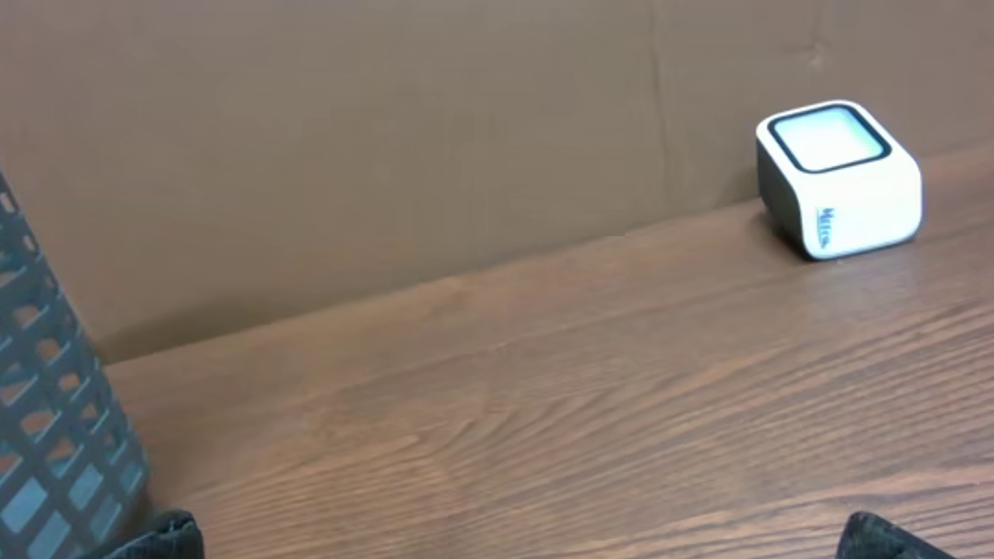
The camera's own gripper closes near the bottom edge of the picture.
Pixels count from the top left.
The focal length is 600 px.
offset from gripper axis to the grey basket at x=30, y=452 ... 24 cm left, 11 cm down
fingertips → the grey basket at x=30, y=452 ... 32 cm
